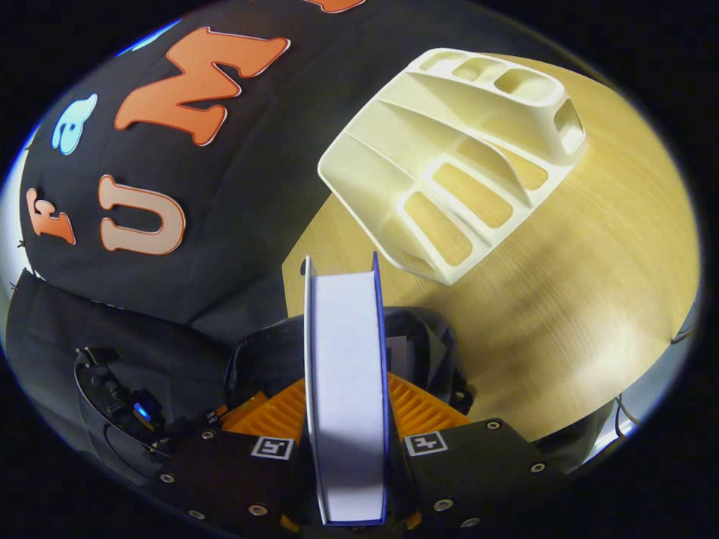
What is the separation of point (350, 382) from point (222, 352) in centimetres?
91.6

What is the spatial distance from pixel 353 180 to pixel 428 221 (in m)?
0.145

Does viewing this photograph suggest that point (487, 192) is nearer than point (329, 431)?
No

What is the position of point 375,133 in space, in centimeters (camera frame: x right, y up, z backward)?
(3.0, 24.2, -32.0)

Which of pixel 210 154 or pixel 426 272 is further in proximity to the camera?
pixel 210 154

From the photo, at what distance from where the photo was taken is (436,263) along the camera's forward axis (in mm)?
344

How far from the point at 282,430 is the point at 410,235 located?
1.201 feet

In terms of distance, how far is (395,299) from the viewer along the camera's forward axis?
39.6 centimetres

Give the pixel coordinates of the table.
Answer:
[570, 299]

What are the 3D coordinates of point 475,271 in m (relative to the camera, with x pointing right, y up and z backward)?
(0.159, -0.002, -0.299)

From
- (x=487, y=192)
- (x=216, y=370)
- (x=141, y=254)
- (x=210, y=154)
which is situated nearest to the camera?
(x=487, y=192)

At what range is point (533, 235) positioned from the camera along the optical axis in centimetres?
24.5

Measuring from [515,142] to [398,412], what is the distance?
400mm

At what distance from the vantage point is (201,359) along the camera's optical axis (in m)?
0.691

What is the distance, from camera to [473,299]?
292 mm

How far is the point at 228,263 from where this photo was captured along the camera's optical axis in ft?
2.331

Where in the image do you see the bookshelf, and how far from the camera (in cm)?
[457,150], 35.5 cm

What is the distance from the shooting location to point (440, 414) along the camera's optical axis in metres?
0.085

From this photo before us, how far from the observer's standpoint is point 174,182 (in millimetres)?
414
